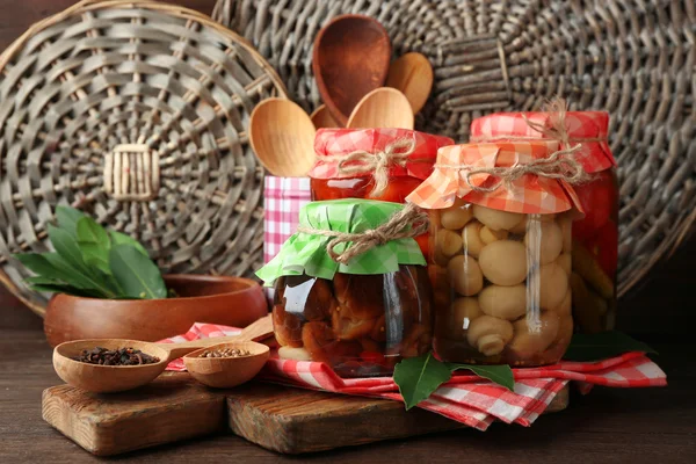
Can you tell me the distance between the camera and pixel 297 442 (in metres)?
0.60

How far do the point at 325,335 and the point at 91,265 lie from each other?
0.46m

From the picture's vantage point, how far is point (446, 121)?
1101 millimetres

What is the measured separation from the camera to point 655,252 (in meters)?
1.04

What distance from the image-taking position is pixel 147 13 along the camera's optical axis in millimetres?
1124

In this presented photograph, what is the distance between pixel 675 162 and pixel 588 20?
224 millimetres

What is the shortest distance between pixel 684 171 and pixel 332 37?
20.0 inches

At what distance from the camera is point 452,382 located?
67 cm

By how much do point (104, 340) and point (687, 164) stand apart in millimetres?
773

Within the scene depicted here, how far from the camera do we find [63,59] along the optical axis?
112cm

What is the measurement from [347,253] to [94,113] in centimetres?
61

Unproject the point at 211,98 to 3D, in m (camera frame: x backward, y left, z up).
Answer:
(-1.12, 0.19, 0.19)

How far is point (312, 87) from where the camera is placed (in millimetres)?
1120

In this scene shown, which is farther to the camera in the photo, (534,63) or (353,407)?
(534,63)

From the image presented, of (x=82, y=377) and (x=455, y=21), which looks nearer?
(x=82, y=377)

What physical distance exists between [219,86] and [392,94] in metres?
0.28

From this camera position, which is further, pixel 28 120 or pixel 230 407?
pixel 28 120

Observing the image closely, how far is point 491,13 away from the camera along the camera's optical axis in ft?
3.56

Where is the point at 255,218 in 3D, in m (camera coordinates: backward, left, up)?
(-1.13, 0.13, 0.02)

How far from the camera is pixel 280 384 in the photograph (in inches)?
27.8

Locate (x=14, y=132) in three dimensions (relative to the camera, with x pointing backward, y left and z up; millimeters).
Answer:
(-1107, 470, 140)
